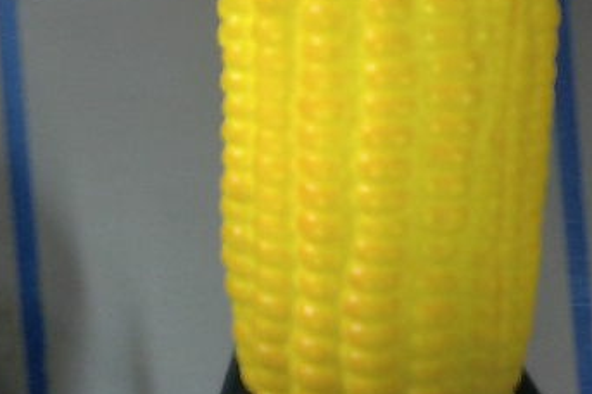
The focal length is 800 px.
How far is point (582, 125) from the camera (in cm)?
35.5
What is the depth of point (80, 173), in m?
0.35
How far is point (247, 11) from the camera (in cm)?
11.4
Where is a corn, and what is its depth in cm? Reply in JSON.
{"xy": [387, 7], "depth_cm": 10.5}
